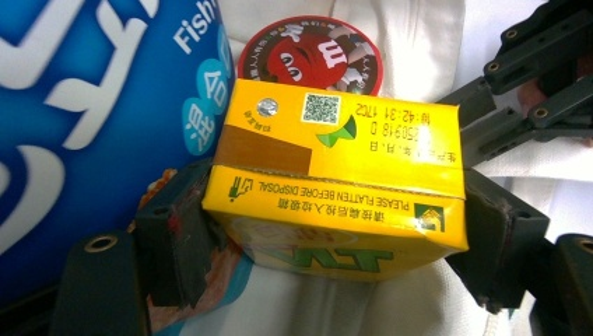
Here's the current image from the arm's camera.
Q1. The yellow drink carton seen at [336, 184] — depth? Measure in cm. Round it.
A1. 7

Q2. Assess if the blue snack bag seen at [90, 118] is at a larger distance from the camera than the spot at [488, 130].
A2. No

Q3. Which is the closer of the two, the spot at [244, 25] or the spot at [248, 84]?
A3. spot at [248, 84]

Q4. whats closer to the camera the spot at [367, 90] or the spot at [302, 233]
A4. spot at [302, 233]

Q5. Which is nearer to the camera, would you say: the spot at [575, 242] or the spot at [516, 107]?
A5. spot at [575, 242]

